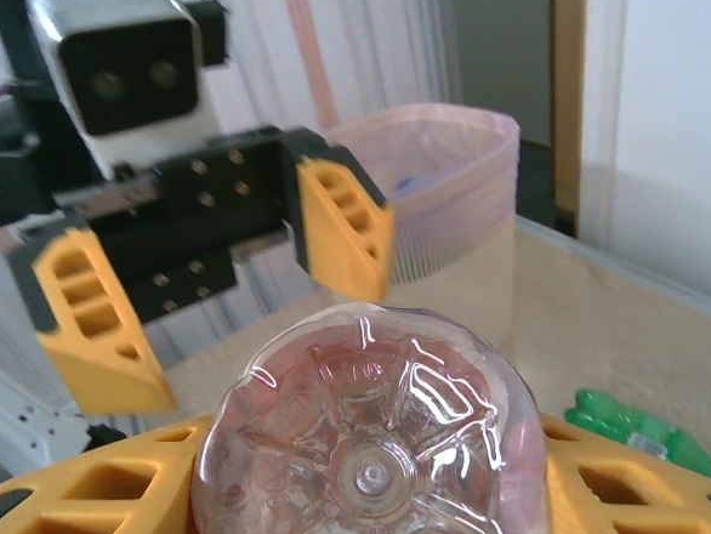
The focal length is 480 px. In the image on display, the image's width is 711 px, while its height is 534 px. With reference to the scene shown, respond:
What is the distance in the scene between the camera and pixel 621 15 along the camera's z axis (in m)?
0.646

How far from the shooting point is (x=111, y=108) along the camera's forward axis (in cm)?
15.9

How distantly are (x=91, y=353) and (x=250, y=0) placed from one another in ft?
2.318

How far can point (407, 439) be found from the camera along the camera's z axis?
0.073 meters

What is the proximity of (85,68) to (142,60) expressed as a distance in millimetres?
17

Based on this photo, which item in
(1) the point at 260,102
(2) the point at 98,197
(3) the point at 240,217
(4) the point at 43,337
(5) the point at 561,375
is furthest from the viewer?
(1) the point at 260,102

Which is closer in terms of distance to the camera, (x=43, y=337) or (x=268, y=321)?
(x=43, y=337)

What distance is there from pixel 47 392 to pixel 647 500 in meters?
0.917

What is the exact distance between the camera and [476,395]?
0.072 metres

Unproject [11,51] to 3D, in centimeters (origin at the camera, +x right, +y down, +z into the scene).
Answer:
(-16.3, -10.2, 22.7)

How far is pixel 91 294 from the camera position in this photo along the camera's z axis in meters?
0.152

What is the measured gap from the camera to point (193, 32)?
155 mm

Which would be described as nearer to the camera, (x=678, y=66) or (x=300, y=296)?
(x=678, y=66)

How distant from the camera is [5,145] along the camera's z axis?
0.824 feet

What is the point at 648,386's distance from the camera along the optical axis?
0.561 metres

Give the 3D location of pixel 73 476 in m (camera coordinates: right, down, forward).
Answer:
(-0.040, 0.030, 0.068)

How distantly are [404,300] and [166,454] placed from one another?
1.545 ft

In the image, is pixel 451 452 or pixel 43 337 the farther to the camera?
pixel 43 337

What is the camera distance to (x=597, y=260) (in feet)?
2.510

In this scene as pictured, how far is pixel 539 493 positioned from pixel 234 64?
2.532ft

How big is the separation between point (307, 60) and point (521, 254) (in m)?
0.487

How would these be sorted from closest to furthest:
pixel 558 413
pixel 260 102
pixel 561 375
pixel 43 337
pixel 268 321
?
pixel 43 337
pixel 558 413
pixel 561 375
pixel 260 102
pixel 268 321

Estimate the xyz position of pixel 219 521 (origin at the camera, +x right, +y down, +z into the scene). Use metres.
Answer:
(-0.019, 0.036, 0.067)
